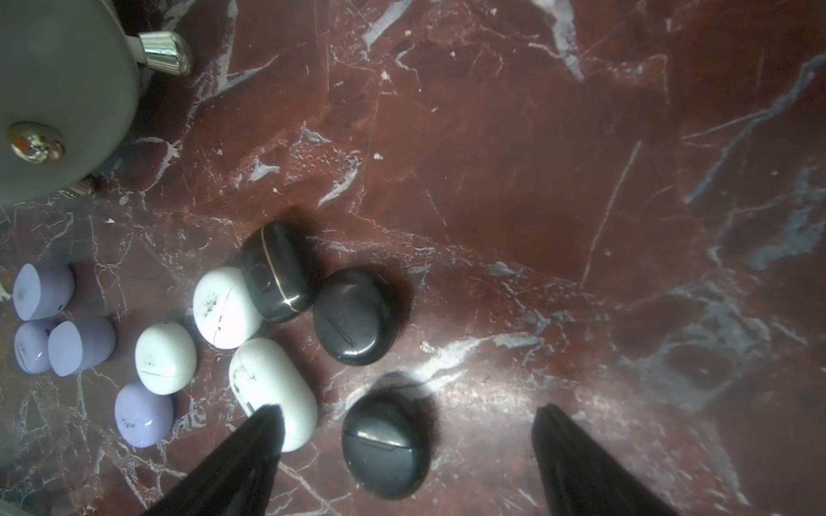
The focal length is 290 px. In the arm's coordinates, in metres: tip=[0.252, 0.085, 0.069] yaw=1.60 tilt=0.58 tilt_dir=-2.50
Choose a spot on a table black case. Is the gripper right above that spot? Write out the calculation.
Table black case: at (386, 442)
Where the gripper would land: (447, 358)
Gap right in the image: about -0.026 m
Gap up in the image: about -0.036 m
Image right, in the arm's axes = (cos(yaw), sin(yaw)) = (cos(1.60), sin(1.60)) = (-0.029, 1.000)
Image up, in the arm's axes = (-sin(yaw), cos(yaw)) = (-1.000, -0.029)
Move = gap right * image right + gap up * image up = -0.026 * (-0.029, 1.000) + (-0.036) * (-1.000, -0.029) = (0.037, -0.025) m
Target = tip + move = (0.252, 0.085) + (0.037, -0.025) = (0.289, 0.060) m
Length of the move = sqrt(0.037^2 + (-0.025)^2) = 0.045 m
Lined up (within 0.02 m)? 0.045 >= 0.02, so no
